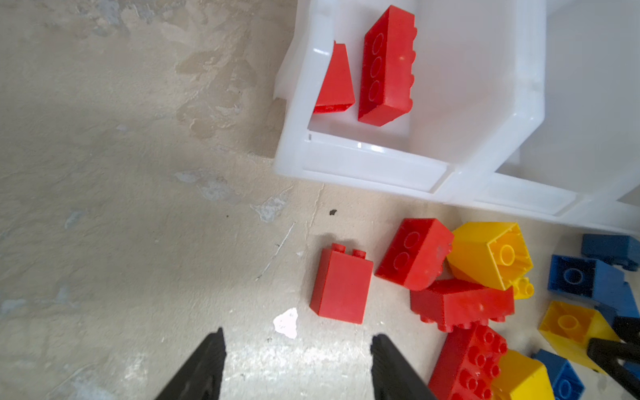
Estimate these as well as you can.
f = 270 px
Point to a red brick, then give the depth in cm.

column 339, row 289, 17.1 centimetres

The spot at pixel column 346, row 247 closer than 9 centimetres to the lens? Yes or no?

no

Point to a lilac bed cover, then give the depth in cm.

I don't see the lilac bed cover anywhere in the frame.

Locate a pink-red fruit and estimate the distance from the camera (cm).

I'd need a view that shows the pink-red fruit, and this one doesn't.

